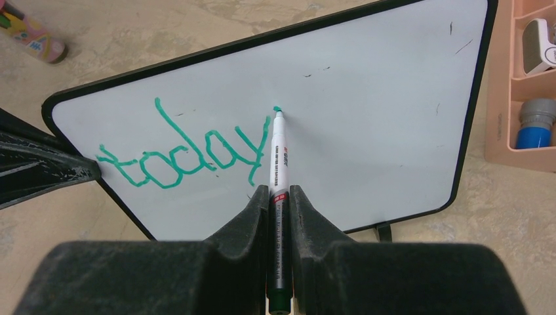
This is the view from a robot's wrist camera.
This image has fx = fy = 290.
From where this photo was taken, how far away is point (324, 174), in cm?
It's 24.3 centimeters away.
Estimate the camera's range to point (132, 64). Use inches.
16.4 inches from the camera.
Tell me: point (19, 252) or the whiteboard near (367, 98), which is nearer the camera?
It's the whiteboard near (367, 98).
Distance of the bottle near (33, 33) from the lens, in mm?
Approximately 387 millimeters.
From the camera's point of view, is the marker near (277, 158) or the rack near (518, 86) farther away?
The rack is more distant.
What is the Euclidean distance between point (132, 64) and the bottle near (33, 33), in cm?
I'd say 12.8 centimeters.
